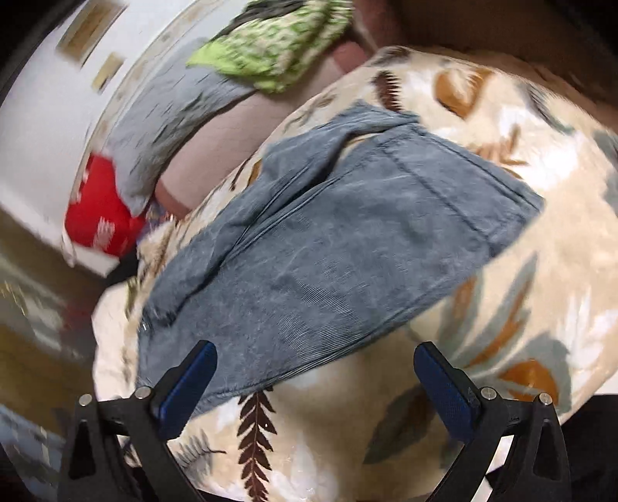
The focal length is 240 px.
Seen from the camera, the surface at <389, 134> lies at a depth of 20.9 centimetres.
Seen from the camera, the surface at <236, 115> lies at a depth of 51.4 centimetres.
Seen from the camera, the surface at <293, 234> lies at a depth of 26.0 centimetres.
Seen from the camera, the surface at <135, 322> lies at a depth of 45.1 centimetres.
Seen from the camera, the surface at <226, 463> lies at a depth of 17.9 centimetres.
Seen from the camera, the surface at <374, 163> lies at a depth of 21.0 centimetres.
